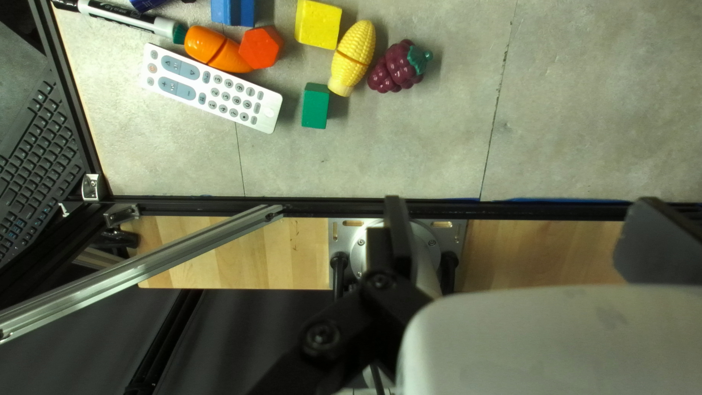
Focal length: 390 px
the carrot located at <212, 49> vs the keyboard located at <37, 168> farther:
keyboard
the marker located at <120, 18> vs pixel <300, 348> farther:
marker located at <120, 18>
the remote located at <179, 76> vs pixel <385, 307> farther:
remote located at <179, 76>
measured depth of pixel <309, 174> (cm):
50
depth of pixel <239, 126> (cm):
47
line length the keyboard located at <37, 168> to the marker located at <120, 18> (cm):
39
